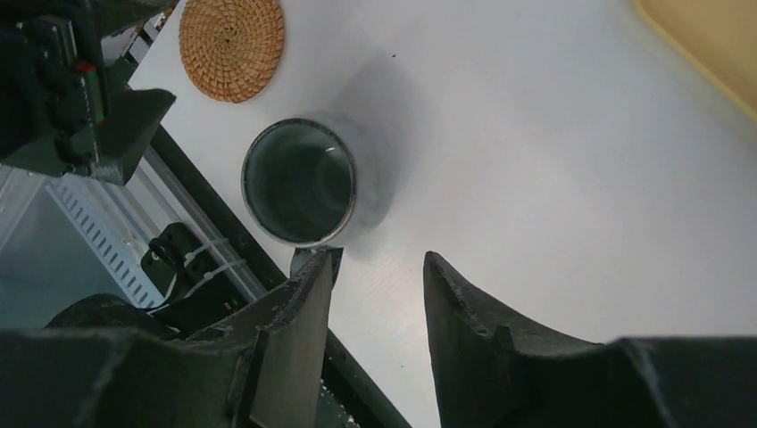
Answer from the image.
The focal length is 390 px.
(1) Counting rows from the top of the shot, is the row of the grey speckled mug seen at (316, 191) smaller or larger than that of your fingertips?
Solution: Smaller
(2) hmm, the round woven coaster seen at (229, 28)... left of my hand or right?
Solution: Left
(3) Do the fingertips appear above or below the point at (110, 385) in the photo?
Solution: Above
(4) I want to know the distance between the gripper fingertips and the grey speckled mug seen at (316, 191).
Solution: 179 millimeters
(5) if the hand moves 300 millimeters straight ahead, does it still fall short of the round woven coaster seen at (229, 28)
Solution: No
